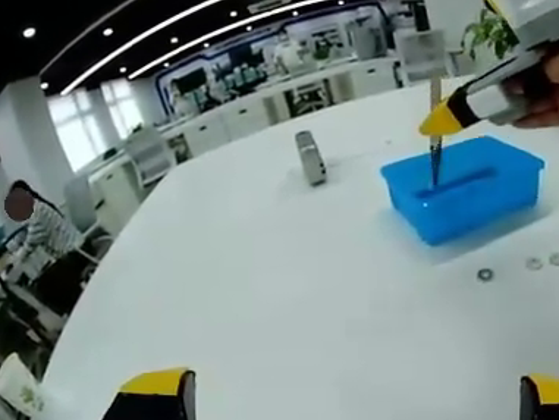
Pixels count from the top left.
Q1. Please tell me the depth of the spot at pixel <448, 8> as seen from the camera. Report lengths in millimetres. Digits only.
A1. 2536

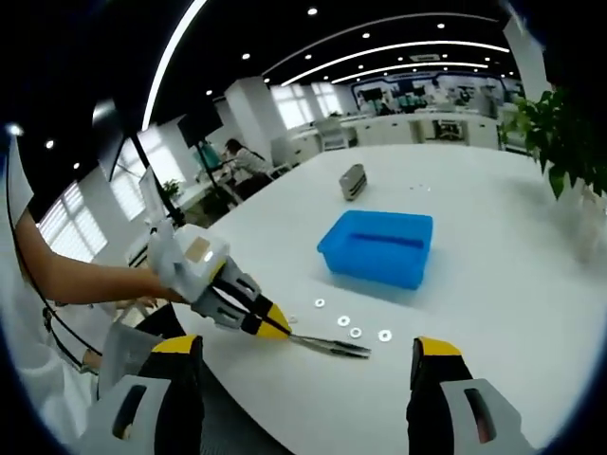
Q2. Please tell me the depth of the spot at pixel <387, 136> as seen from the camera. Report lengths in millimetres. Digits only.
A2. 2236

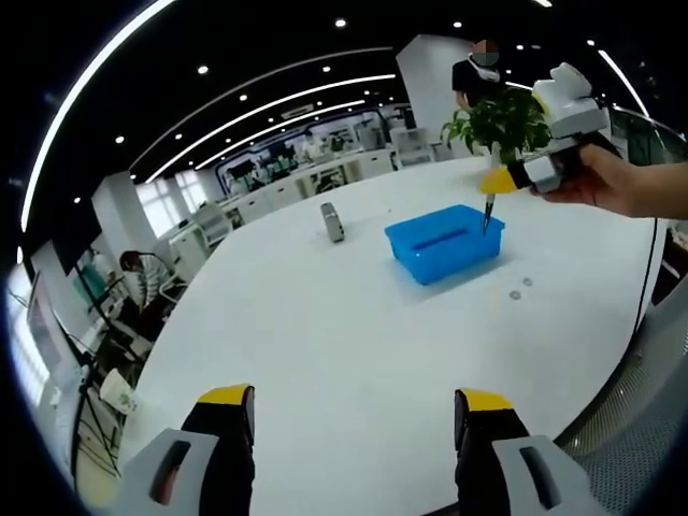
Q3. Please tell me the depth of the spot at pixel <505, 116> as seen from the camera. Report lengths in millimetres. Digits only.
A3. 415

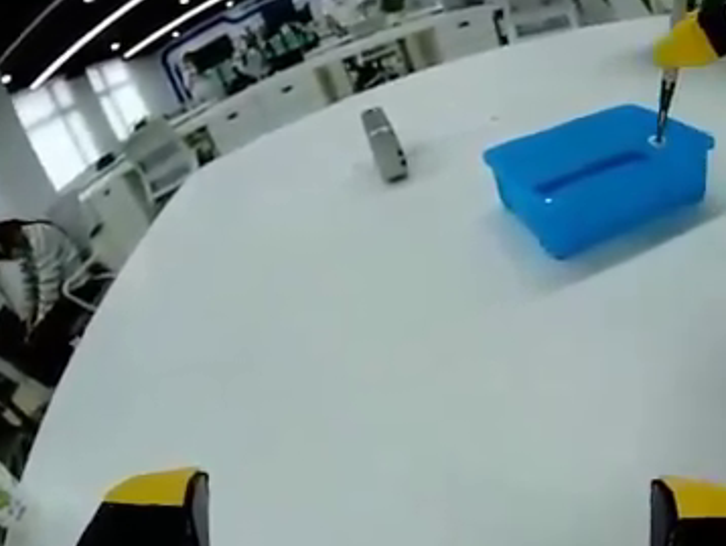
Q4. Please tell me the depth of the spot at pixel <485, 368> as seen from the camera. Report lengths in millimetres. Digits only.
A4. 242

